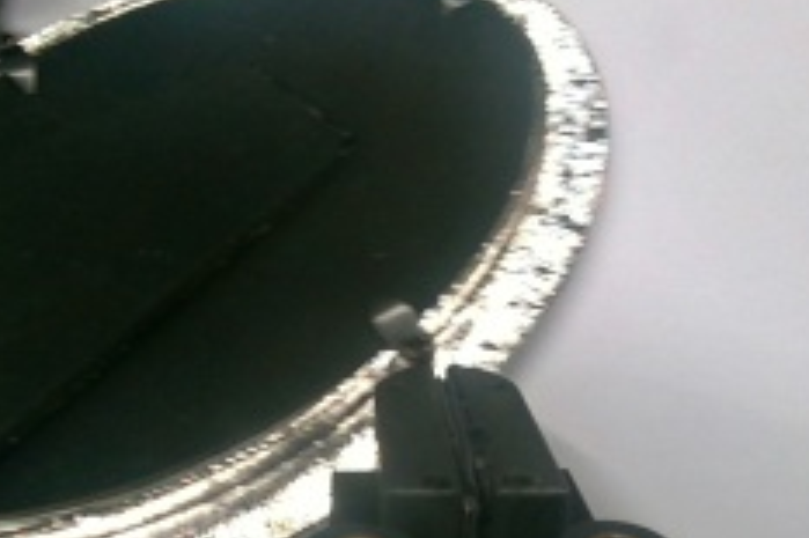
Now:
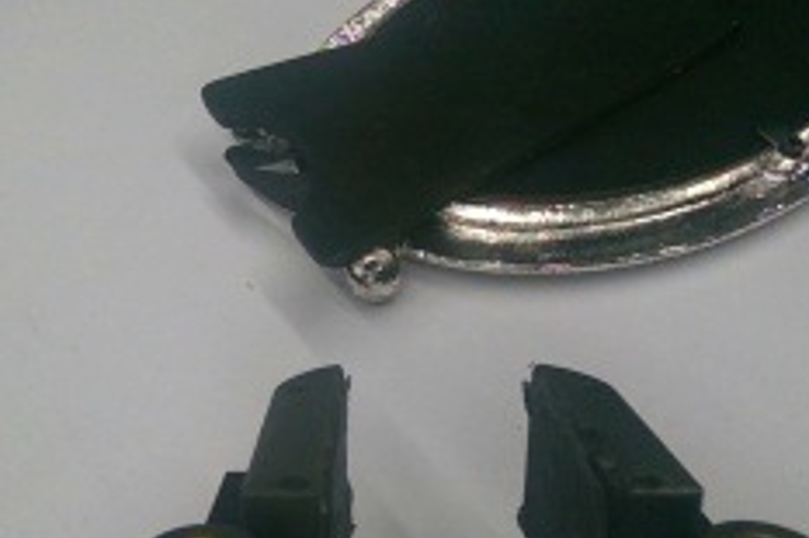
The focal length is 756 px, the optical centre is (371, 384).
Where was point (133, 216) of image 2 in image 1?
out of view
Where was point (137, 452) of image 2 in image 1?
out of view
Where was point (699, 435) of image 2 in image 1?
out of view
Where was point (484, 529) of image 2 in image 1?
out of view
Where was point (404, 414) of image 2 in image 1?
out of view
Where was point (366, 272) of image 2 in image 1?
out of view
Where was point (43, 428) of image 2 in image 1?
out of view
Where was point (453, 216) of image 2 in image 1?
out of view
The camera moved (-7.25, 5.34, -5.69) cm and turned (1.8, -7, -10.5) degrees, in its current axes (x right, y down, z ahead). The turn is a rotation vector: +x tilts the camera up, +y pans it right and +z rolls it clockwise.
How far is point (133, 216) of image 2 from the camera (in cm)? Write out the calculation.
In image 1: out of view, so can't triangulate
Estimated depth: about 18.3 cm
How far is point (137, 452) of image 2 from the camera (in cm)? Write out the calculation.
In image 1: out of view, so can't triangulate
Estimated depth: about 14.8 cm
